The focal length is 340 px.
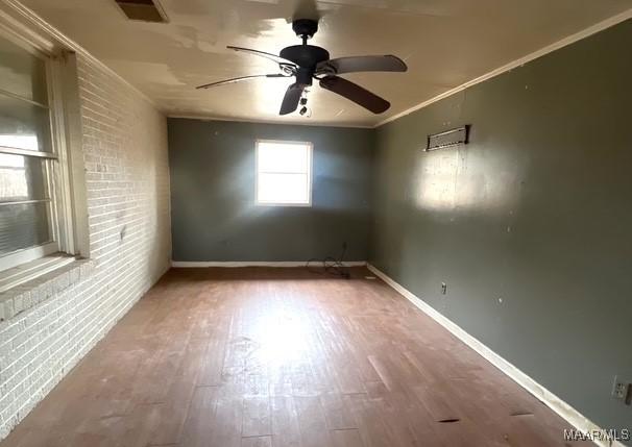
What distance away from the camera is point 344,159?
5281 mm

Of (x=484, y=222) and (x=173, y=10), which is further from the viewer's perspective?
(x=484, y=222)

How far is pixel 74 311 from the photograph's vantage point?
233cm

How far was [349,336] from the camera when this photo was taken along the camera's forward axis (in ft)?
9.71

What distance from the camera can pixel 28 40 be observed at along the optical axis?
2.05 m

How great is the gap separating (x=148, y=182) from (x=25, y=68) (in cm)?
196

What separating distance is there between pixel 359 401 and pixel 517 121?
217 centimetres

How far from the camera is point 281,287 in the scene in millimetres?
4312

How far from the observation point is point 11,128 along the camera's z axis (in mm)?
1973

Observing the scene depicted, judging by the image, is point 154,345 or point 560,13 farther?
point 154,345

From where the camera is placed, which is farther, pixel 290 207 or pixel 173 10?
pixel 290 207

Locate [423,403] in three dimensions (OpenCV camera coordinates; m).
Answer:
(0.66, 1.11, 2.08)

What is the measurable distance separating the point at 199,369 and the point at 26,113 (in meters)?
2.00

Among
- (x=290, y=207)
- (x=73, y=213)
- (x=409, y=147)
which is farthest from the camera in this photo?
(x=290, y=207)

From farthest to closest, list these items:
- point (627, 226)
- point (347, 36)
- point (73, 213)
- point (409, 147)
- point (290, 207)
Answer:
point (290, 207) > point (409, 147) > point (73, 213) > point (347, 36) > point (627, 226)

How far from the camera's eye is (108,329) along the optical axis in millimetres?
2891

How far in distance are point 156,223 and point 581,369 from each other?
439 centimetres

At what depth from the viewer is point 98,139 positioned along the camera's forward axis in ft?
8.81

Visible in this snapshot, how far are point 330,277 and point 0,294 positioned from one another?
143 inches

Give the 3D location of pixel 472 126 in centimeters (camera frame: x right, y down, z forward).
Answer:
(134, -83, 289)

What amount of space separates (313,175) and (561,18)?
3736 mm

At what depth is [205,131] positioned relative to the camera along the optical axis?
16.1 ft

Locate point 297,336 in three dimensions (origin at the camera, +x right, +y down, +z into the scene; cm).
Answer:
(-16, 98, 295)
